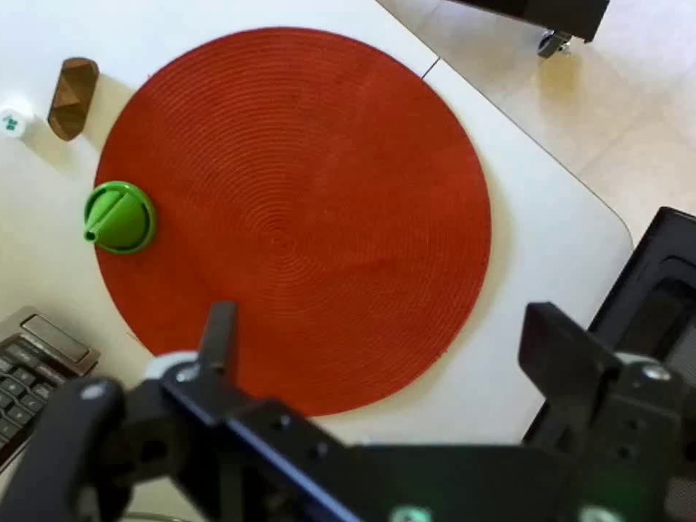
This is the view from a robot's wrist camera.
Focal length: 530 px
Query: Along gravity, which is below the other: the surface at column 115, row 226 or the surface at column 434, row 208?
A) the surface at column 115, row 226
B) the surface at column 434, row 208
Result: B
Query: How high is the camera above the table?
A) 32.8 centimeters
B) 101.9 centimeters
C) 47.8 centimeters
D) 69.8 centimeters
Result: C
